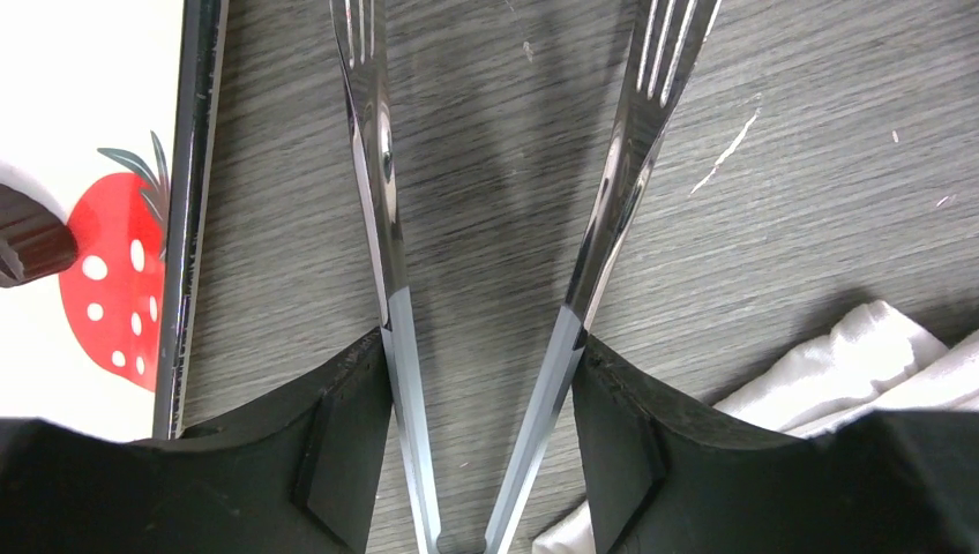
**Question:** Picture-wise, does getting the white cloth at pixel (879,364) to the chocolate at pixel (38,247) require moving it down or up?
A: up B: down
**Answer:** A

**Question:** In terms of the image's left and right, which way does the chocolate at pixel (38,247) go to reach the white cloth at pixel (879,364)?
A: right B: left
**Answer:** A

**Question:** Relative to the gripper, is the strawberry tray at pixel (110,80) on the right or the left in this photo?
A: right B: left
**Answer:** B

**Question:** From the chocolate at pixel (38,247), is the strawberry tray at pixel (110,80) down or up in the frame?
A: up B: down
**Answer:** A

